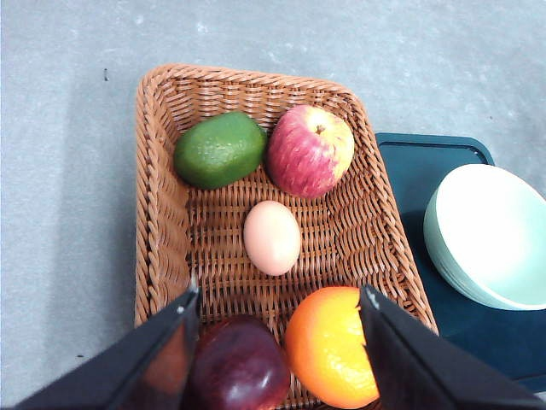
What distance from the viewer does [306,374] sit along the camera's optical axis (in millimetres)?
246

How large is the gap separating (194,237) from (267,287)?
7.1 cm

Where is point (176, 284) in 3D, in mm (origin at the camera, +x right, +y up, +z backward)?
(-74, -55, -267)

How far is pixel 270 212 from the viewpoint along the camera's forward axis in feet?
0.996

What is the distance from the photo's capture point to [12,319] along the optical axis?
0.259 meters

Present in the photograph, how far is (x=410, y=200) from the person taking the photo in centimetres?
41.0

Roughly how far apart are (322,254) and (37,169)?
24.2 cm

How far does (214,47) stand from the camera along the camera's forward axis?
1.409 ft

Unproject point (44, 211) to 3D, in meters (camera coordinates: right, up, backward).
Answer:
(-0.183, -0.005, -0.298)

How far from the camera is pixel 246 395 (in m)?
0.216

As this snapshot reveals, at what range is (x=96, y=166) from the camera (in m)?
0.326

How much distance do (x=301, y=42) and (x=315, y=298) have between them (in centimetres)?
33.7

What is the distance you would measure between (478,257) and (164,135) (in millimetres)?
324

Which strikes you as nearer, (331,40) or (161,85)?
(161,85)

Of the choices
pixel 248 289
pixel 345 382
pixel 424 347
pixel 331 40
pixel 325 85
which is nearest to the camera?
pixel 424 347

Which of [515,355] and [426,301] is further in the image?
[515,355]

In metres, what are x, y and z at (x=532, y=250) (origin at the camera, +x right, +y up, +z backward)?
(0.247, -0.046, -0.387)

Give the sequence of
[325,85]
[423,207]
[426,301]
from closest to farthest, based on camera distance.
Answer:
[426,301] < [325,85] < [423,207]

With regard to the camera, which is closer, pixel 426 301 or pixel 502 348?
pixel 426 301

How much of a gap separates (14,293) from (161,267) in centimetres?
11.2

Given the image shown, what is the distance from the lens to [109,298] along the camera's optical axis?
283 millimetres

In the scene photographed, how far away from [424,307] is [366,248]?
64 mm

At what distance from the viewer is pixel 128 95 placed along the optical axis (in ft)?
1.206
